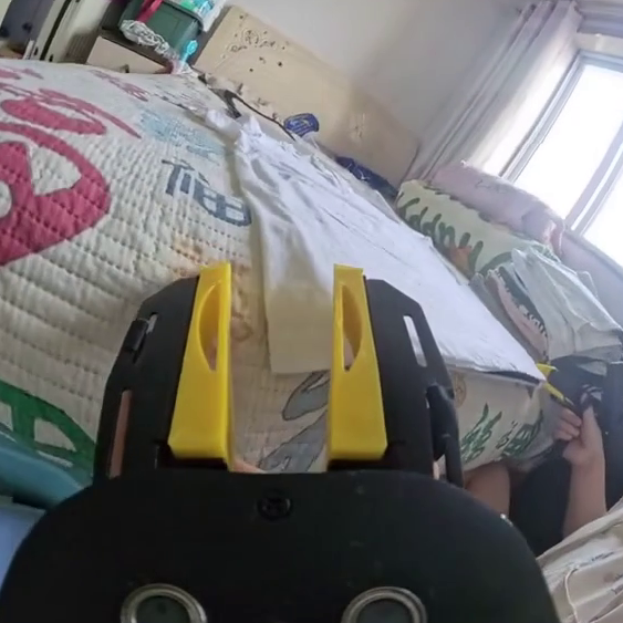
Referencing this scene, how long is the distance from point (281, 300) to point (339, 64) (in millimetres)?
3118

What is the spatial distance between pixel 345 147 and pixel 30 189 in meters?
3.123

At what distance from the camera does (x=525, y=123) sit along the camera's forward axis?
212.1cm

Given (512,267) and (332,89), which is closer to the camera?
(512,267)

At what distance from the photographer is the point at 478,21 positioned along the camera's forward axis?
2176 millimetres

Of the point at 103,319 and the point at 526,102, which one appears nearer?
the point at 103,319

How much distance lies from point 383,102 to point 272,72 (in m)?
1.182

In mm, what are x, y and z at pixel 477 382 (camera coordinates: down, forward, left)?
(105, 403, -232)

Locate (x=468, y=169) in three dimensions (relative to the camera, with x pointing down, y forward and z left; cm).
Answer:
(-95.0, 188.9, -113.2)

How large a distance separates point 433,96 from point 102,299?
3.689m

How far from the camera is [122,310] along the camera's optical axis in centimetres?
18.0

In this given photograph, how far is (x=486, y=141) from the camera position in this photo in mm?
2195

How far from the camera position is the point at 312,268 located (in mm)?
290

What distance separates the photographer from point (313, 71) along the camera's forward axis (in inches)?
90.41

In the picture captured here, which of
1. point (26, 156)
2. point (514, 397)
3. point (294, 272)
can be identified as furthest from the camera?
point (514, 397)

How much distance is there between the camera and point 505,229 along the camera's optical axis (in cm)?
145.8

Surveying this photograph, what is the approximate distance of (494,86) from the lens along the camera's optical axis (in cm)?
216.1

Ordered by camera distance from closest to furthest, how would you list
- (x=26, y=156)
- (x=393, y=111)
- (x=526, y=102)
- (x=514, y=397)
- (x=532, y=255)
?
(x=26, y=156) < (x=514, y=397) < (x=532, y=255) < (x=526, y=102) < (x=393, y=111)

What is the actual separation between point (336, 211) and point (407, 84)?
3.110m

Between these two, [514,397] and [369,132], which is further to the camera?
[369,132]

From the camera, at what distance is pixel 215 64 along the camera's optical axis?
1990mm

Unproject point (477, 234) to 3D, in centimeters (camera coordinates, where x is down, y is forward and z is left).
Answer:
(-38.4, 150.4, -89.7)

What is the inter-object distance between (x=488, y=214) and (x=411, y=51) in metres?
2.149
